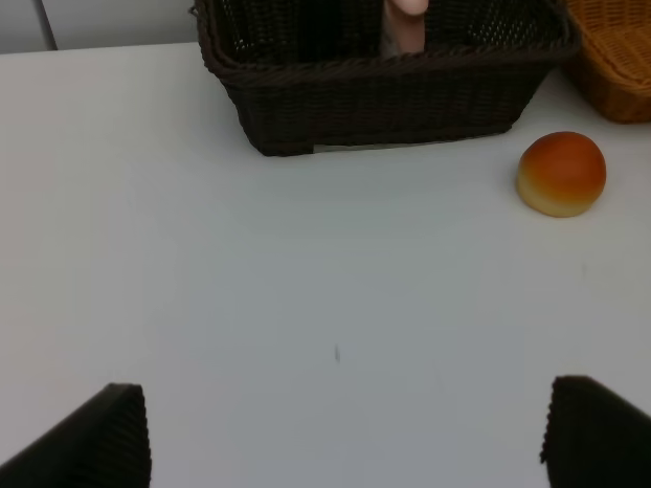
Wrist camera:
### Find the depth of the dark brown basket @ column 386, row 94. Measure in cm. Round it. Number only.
50

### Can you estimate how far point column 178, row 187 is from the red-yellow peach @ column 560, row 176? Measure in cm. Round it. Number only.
30

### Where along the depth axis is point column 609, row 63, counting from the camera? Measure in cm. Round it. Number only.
55

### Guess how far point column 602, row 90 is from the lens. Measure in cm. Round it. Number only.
57

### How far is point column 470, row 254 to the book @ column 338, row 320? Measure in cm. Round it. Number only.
Not visible

